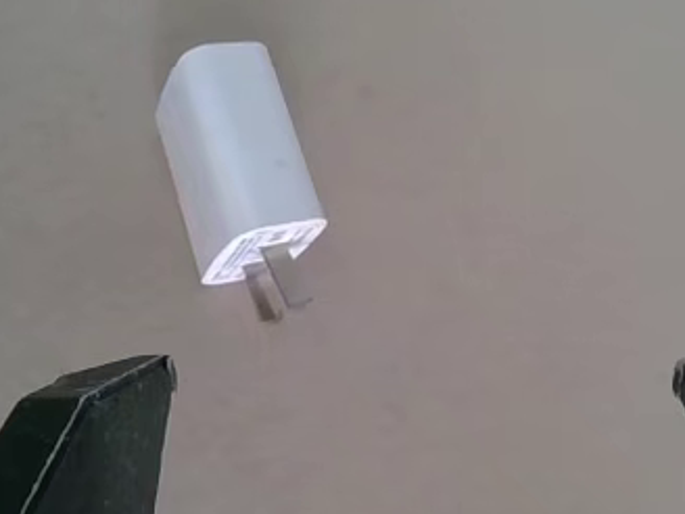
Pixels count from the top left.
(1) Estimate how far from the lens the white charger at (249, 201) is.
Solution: around 18.9 centimeters
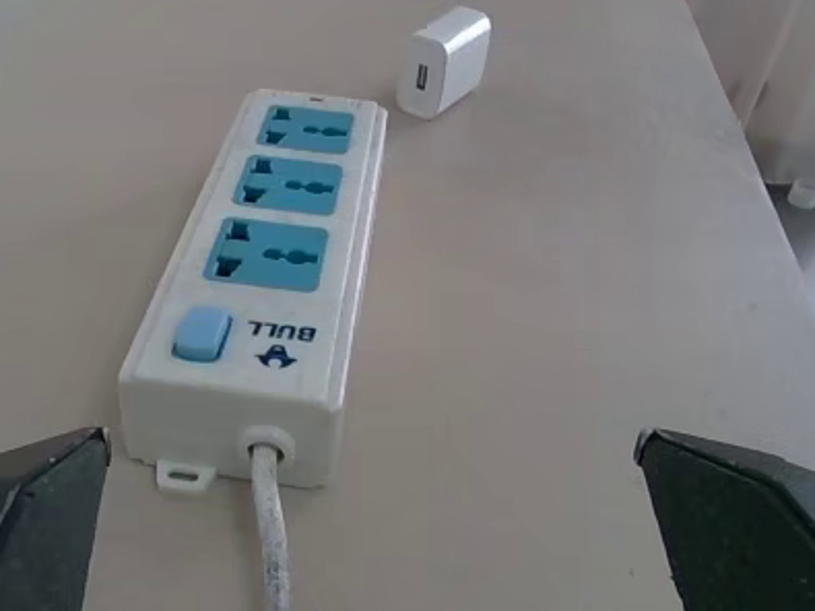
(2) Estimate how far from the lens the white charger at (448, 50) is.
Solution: around 34.9 centimeters
